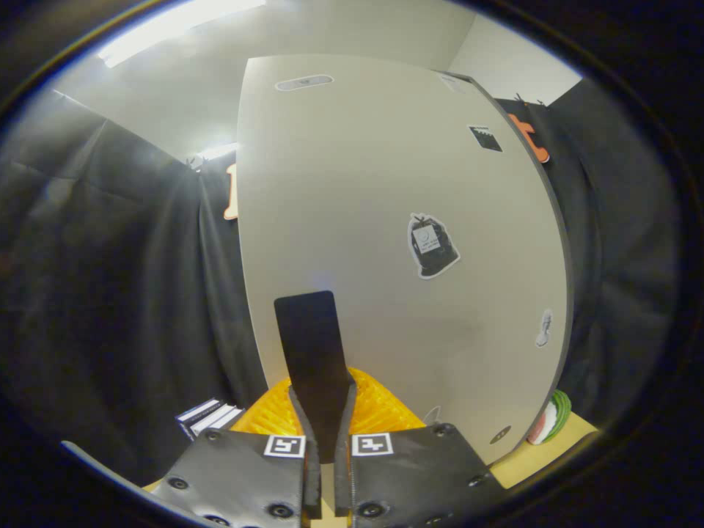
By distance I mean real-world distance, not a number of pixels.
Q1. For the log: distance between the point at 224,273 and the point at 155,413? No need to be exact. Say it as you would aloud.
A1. six hundred fifty-six millimetres

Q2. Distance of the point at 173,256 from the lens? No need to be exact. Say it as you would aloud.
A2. seven hundred five millimetres

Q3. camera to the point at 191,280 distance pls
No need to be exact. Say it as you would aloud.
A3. seven hundred sixty-four millimetres

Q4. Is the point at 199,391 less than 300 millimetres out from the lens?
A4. nope

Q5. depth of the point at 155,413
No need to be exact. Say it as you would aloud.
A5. three hundred ninety-five millimetres

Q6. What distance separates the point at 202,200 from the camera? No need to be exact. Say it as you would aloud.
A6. eight hundred eighty-six millimetres

